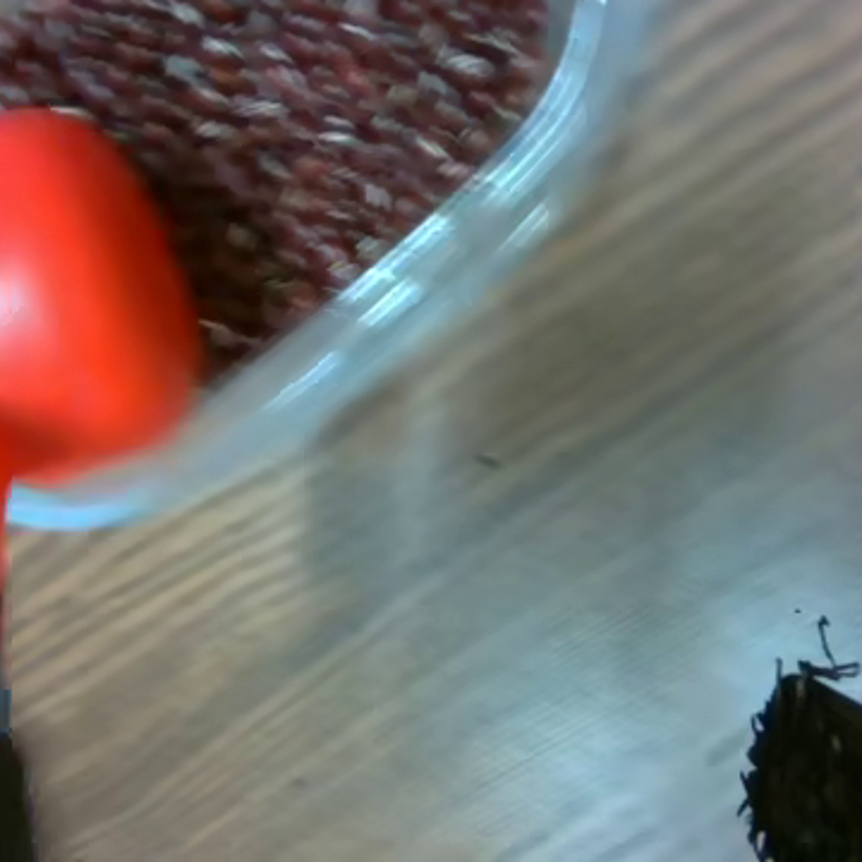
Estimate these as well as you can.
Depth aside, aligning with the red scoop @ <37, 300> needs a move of 6.1 cm to the left and 3.5 cm up.
